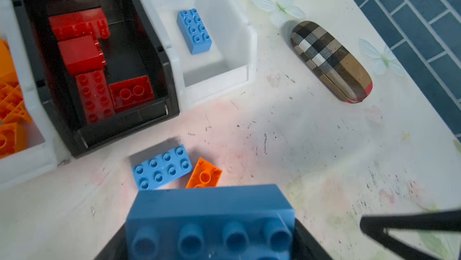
I'm trying to figure out which is smaller in real life, the plaid case located at (324, 55) or the blue brick located at (160, 170). Which is it?

blue brick

To bring the blue brick located at (160, 170) to the plaid case located at (324, 55), should the robot move it toward the left or the right side of the image?

right

Toward the red lego located at (82, 53): must the plaid case located at (324, 55) shift left or right in the frame?

left

vertically in the picture, does the red lego located at (82, 53) go down or up to reach the blue brick located at (160, 170)?

down

